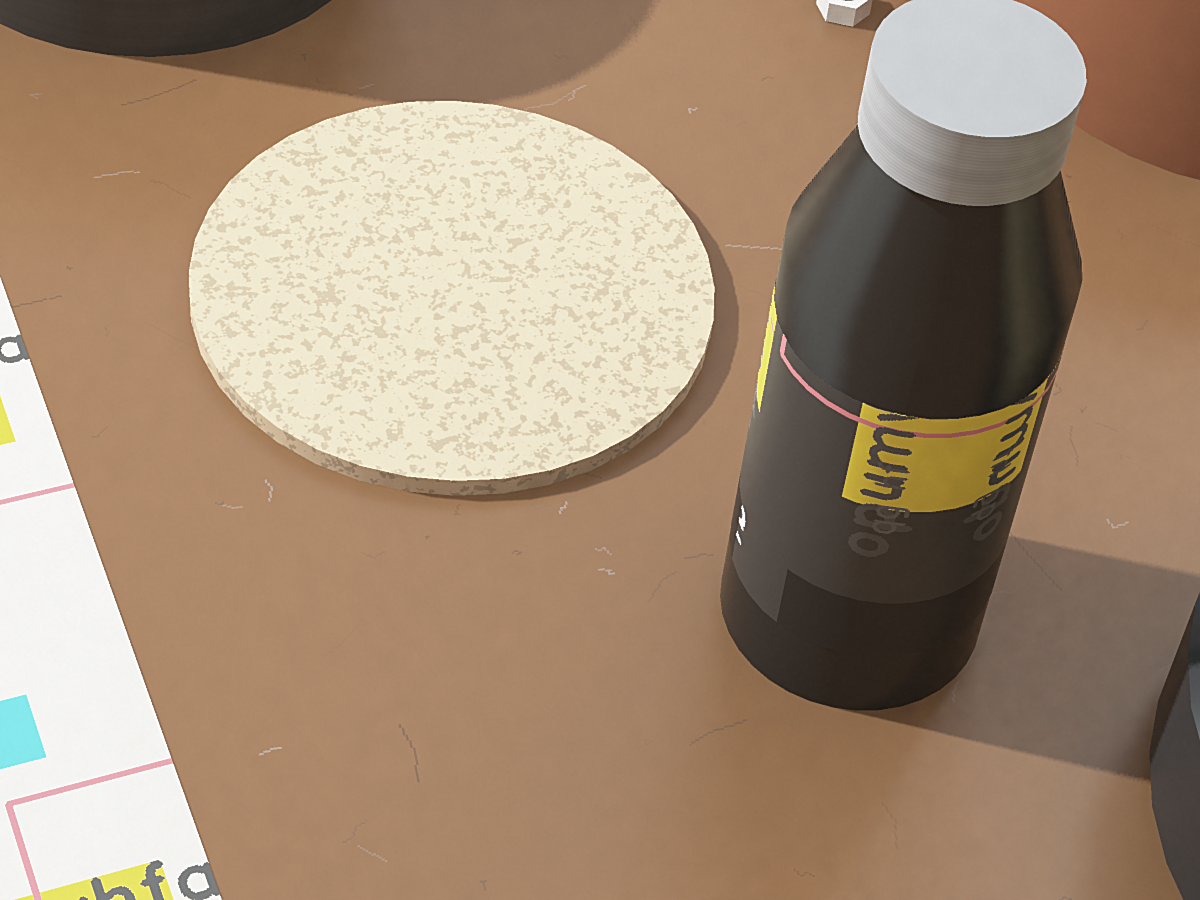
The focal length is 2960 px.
depth to the bottle at <908, 360>: 0.425m
depth to the coaster at <451, 297>: 0.536m
depth to the point at <439, 468>: 0.509m
depth to the point at <576, 802>: 0.472m
depth to the point at <306, 314>: 0.530m
